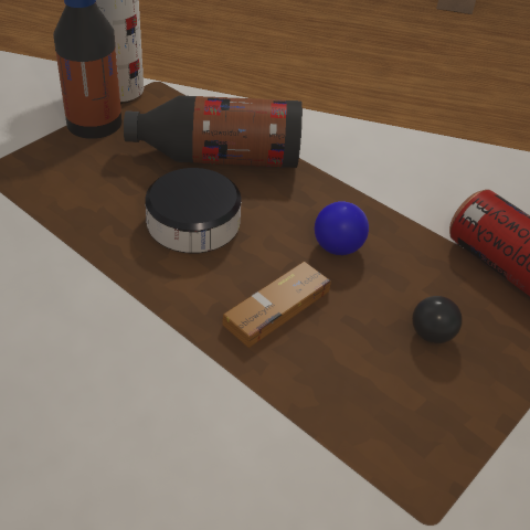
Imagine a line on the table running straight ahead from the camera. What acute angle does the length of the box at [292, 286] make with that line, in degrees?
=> ~42°
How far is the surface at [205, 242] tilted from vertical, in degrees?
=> ~0°
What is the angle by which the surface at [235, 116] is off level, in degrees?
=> ~29°
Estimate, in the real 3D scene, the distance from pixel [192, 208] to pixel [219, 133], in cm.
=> ~10 cm
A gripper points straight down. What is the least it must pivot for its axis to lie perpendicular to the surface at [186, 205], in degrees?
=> ~0°
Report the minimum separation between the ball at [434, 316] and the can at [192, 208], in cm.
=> ~17 cm
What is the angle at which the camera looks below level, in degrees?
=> ~45°
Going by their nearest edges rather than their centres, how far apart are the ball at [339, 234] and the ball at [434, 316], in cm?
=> ~8 cm
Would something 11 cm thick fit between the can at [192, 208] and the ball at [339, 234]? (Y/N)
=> N
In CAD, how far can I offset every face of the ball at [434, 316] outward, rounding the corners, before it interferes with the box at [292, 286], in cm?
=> ~7 cm
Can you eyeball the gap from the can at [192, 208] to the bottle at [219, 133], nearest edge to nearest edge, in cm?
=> ~3 cm
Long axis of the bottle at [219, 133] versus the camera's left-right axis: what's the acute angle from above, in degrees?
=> ~1°
